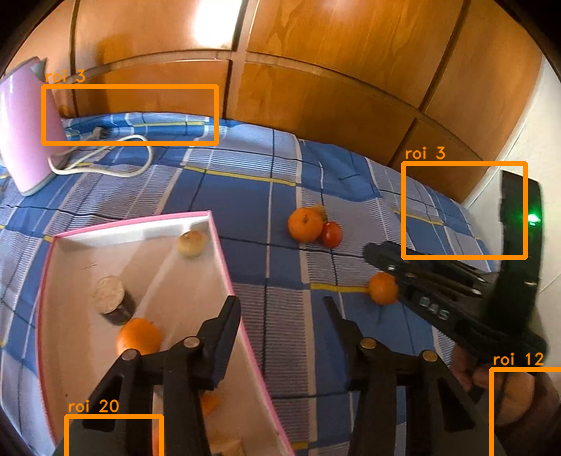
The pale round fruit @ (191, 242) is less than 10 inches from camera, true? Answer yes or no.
Yes
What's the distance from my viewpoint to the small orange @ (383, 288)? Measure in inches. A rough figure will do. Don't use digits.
Eight inches
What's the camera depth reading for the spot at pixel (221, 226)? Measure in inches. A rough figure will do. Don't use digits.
Nine inches
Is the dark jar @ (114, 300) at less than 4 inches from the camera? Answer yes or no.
No
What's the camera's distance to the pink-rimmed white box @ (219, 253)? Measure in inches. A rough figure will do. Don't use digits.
Seven inches
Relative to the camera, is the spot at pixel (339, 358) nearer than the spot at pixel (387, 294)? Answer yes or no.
Yes
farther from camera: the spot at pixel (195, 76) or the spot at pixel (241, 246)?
The spot at pixel (195, 76)
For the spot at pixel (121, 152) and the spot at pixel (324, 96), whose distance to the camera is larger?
The spot at pixel (324, 96)
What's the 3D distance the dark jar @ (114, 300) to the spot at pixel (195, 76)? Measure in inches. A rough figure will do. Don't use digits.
Fifteen inches
